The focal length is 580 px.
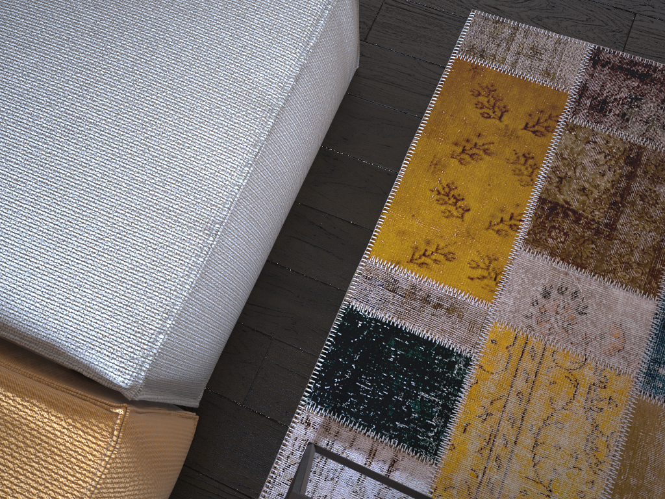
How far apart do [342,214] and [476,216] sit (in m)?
0.29

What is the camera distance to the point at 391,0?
1.45m

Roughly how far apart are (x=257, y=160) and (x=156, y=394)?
43 centimetres

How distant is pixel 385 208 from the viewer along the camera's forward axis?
1.28 metres

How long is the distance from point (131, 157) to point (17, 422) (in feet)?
1.42

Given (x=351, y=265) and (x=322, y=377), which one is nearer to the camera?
(x=322, y=377)

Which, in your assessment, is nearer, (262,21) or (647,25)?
(262,21)

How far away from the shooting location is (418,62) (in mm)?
1392

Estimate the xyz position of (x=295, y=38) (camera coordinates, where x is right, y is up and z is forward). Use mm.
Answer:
(-65, 381, 1019)

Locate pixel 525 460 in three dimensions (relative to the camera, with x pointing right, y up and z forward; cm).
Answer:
(37, -40, 110)

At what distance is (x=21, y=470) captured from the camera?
0.81 meters

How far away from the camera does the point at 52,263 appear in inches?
35.6

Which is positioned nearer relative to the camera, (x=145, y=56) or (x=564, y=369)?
(x=145, y=56)

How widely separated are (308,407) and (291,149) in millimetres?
512

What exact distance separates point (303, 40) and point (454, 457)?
83cm

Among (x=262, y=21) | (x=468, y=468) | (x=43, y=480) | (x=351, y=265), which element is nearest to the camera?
(x=43, y=480)

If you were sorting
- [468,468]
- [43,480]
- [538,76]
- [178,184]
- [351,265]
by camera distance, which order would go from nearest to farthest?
[43,480]
[178,184]
[468,468]
[351,265]
[538,76]

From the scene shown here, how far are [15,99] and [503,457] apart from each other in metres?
1.08

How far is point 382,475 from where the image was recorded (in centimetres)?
109

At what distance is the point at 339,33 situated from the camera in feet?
3.67

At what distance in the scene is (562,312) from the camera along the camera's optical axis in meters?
1.18

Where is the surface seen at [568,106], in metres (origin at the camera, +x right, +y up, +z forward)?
(0.54, 0.33, 1.32)

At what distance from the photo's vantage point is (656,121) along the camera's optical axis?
1.29 m
